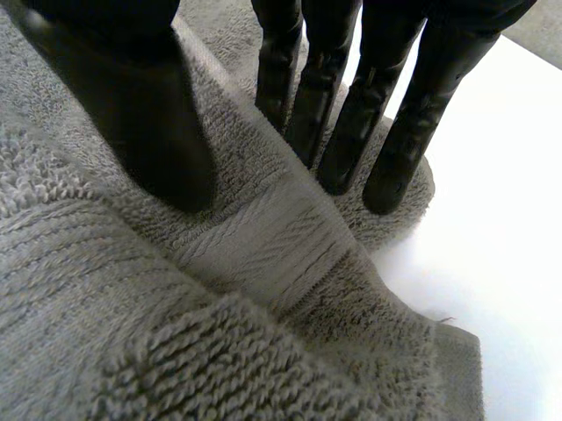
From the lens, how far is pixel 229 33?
228 mm

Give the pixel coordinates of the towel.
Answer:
[264, 263]

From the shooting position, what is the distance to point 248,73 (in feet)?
0.679

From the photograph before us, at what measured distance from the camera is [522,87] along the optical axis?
1.186 feet

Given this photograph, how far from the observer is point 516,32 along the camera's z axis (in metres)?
0.469

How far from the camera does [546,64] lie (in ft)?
1.437
